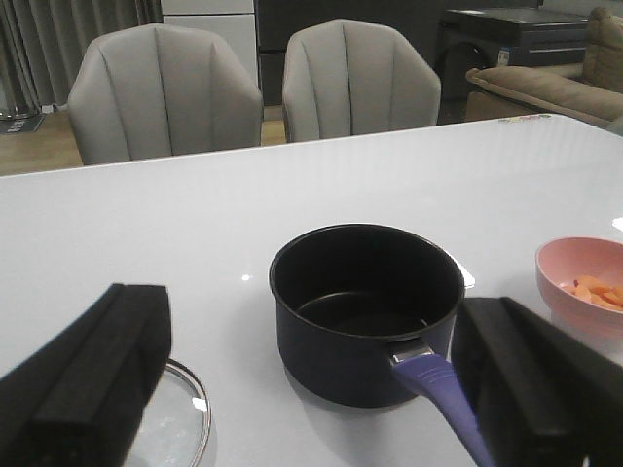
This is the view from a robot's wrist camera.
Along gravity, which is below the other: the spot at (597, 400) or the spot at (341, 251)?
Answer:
The spot at (341, 251)
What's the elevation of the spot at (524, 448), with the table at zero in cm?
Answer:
26.3 centimetres
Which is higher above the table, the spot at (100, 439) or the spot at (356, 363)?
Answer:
The spot at (100, 439)
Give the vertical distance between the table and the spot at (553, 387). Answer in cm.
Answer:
26.7 centimetres
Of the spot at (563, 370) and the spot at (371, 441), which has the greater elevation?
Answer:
The spot at (563, 370)
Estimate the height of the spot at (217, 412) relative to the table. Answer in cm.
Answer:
0.0 centimetres
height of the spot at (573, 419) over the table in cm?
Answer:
26.8 centimetres
